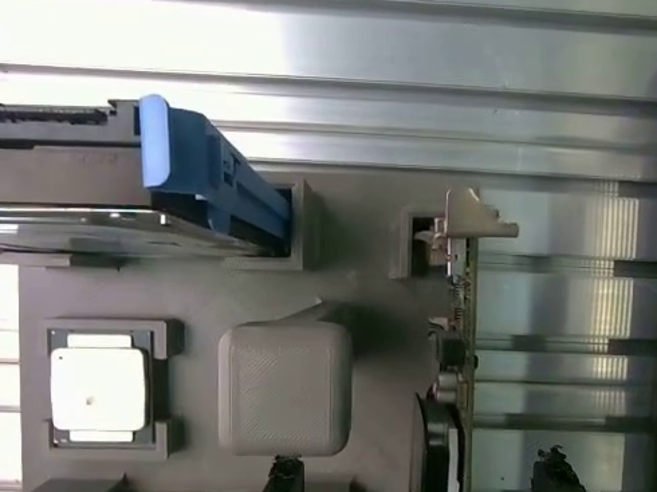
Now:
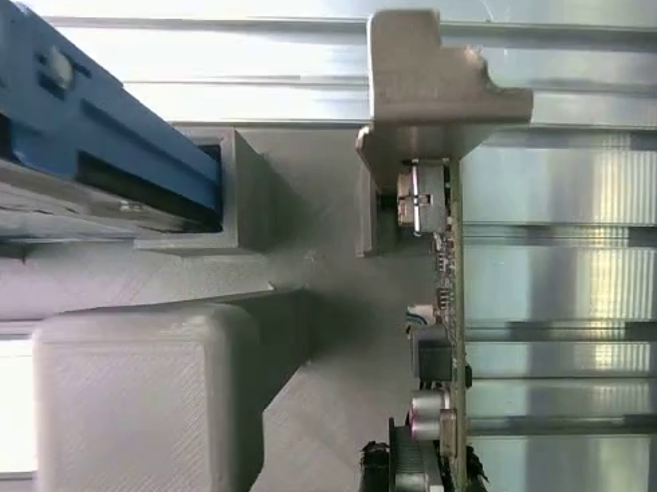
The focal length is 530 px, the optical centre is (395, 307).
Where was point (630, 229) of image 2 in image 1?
[615, 262]
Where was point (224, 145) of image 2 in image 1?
[295, 190]
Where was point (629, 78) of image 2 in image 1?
[618, 137]
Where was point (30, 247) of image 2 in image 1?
[124, 260]
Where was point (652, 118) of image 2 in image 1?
[636, 171]
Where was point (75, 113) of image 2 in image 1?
[234, 192]
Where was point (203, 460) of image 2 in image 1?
[326, 419]
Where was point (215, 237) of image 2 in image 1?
[285, 262]
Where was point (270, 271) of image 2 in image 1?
[318, 287]
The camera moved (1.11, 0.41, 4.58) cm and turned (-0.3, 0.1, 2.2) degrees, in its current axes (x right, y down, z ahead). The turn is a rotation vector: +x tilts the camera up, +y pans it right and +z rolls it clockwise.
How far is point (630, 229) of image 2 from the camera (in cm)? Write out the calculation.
Match in image 1: (615, 262)
Lens distortion: small
Without the rotation = (615, 262) rotated by (0.3, -0.1, -2.2) degrees = (612, 251)
Disparity in y = 251 - 229 = 22 px
Pixels from centre = 251 - 307 = -56 px
Depth = (focal length * move down - pixels from centre * move ahead) / disparity = (530 * 0.41 - (-56) * 4.58) / 22 = (217.3 - (-256.48)) / 22 = 473.78 / 22 = 21.5 cm
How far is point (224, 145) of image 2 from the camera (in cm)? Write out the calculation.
Match in image 1: (295, 190)
Lens distortion: small
Without the rotation = (295, 190) rotated by (0.3, -0.1, -2.2) degrees = (289, 191)
Disparity in x = 289 - 224 = 65 px
Pixels from centre = 289 - 395 = -106 px
Depth = (focal length * move right - pixels from centre * move ahead) / disparity = (530 * 1.11 - (-106) * 4.58) / 65 = (588.3 - (-485.48)) / 65 = 1073.78 / 65 = 16.5 cm
